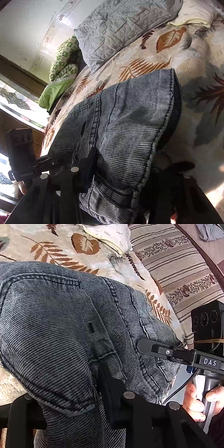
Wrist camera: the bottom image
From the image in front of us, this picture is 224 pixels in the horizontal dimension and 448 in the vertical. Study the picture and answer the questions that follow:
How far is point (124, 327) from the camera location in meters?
0.18

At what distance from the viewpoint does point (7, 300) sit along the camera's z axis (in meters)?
0.08

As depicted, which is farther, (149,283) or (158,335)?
(149,283)

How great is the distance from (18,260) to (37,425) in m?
0.24

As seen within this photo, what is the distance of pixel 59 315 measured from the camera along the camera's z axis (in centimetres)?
10.7

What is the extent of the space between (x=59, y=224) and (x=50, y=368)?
475 millimetres

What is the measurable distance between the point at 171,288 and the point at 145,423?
68.4cm

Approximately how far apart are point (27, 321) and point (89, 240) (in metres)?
0.49

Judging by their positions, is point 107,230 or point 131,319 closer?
point 131,319

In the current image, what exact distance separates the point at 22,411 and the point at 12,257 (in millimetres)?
243

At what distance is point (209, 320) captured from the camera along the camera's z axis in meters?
0.21

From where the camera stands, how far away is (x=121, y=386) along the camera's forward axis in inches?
3.85

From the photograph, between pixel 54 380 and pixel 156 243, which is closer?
pixel 54 380

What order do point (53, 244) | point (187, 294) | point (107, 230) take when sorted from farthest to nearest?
1. point (187, 294)
2. point (107, 230)
3. point (53, 244)

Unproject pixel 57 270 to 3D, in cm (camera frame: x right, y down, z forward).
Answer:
(-5.0, -6.3, 13.1)

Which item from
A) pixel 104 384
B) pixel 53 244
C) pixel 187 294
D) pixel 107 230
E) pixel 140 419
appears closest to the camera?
pixel 140 419

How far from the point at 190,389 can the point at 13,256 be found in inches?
14.36

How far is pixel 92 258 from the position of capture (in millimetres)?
378

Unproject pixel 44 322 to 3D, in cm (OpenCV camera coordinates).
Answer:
(-4.3, -0.9, 9.0)

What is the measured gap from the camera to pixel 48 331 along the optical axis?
0.293ft

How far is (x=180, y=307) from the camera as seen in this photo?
62.7cm

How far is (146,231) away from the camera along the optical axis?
26.90 inches

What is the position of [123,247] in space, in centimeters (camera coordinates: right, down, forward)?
(6.0, -33.1, 51.1)
